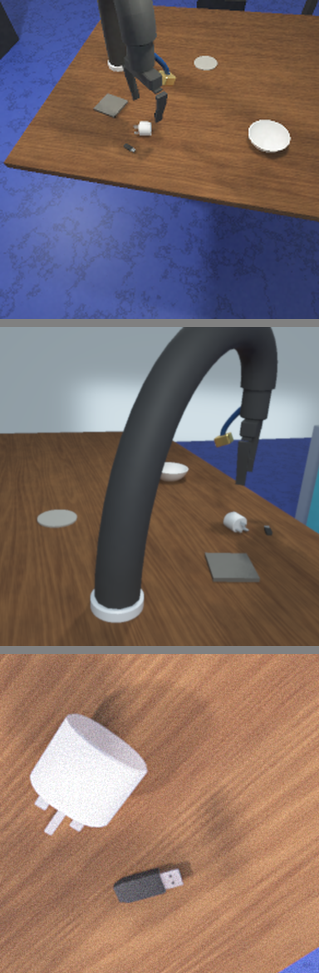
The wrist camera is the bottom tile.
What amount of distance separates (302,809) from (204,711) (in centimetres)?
8.2

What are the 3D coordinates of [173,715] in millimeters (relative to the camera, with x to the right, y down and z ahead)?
(7, -51, 196)

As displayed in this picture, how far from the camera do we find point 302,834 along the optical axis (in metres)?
0.223

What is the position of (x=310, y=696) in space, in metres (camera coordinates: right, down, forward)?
(0.078, -0.061, 0.191)

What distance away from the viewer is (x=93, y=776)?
16.9 cm

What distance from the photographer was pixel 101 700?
19.3cm

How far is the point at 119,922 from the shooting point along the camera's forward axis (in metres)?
0.251

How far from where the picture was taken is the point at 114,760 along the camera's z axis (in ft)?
0.547

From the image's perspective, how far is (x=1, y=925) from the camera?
253mm

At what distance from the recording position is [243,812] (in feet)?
0.715

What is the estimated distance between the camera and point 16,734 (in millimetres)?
201

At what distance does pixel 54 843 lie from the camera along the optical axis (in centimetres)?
22.7

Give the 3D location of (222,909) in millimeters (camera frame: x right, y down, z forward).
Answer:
(42, 64, 246)
